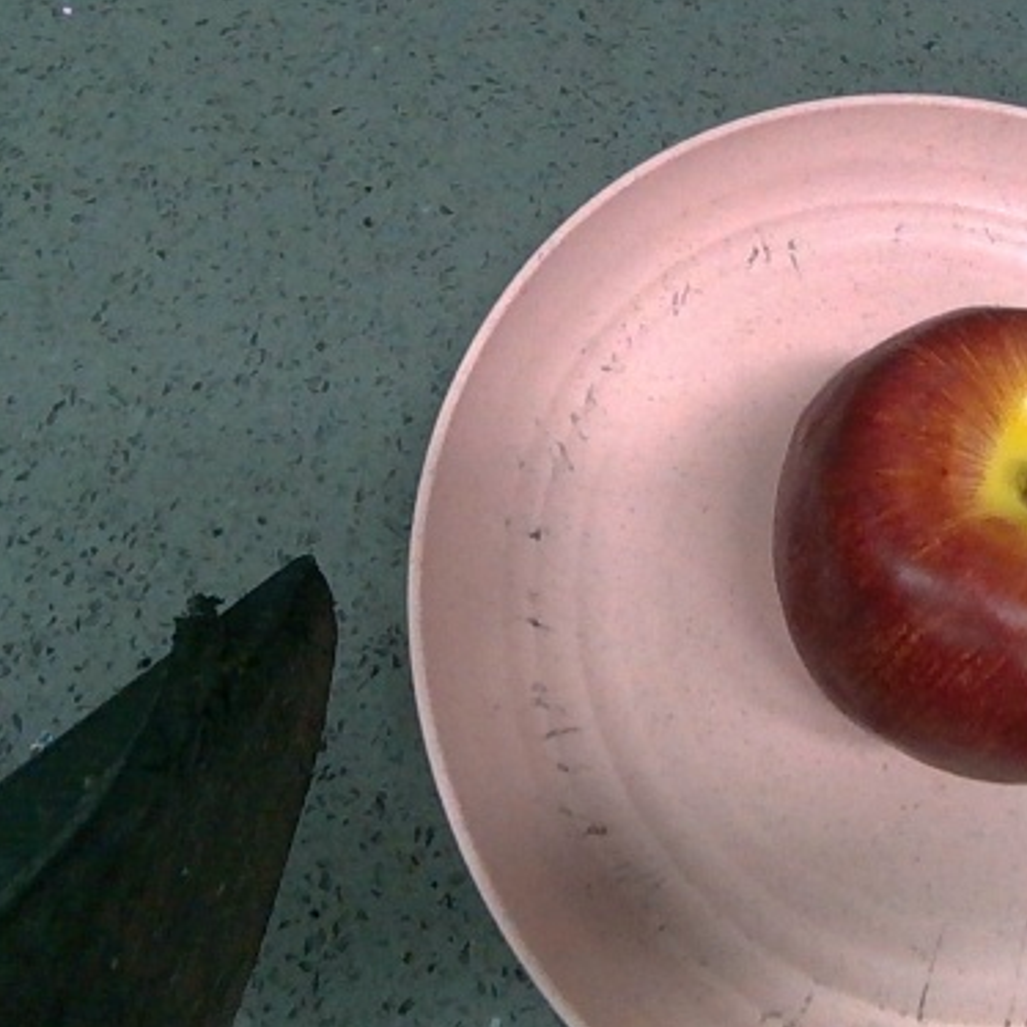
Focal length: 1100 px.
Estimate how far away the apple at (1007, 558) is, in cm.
17.7
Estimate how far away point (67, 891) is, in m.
0.063
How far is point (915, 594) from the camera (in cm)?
16.3
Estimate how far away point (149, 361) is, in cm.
24.2
